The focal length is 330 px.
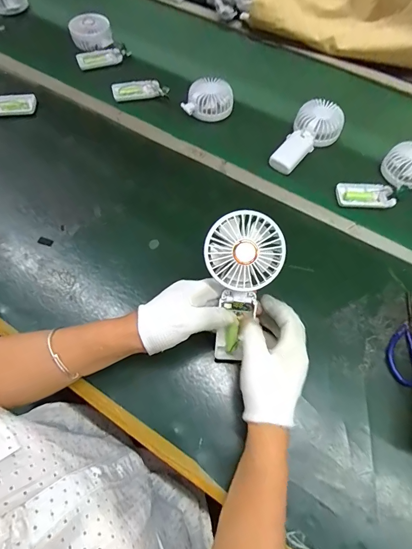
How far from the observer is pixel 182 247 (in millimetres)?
504

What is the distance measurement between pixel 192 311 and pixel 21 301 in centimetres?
25.4

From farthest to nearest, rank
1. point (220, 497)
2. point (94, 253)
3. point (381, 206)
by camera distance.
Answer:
point (381, 206) > point (94, 253) > point (220, 497)

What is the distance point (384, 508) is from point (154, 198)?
50.4 cm

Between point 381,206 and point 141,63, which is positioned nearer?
point 381,206

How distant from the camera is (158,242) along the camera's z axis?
0.511m

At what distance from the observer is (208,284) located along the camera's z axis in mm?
390

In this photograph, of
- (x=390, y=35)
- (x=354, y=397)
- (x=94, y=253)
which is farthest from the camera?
(x=390, y=35)

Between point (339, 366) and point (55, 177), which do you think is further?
point (55, 177)

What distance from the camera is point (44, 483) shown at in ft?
0.839

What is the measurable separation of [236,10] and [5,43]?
0.551 m

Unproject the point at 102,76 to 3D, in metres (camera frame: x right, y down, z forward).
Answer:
(-0.219, -0.419, 0.699)

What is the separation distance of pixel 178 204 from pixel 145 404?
299 mm

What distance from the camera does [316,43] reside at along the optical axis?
0.750 metres

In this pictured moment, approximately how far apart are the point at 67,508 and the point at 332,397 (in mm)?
313

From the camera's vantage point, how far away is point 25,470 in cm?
24.8

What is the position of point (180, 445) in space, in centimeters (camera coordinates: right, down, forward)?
(-3.1, 20.5, 40.0)

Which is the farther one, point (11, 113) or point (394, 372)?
point (11, 113)

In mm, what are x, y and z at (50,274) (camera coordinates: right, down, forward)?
(-229, 0, 488)

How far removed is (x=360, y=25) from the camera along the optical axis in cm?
73.6

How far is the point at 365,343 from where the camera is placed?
0.446 meters

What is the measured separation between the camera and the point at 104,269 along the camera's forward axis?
1.619ft

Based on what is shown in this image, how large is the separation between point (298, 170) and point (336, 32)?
390mm
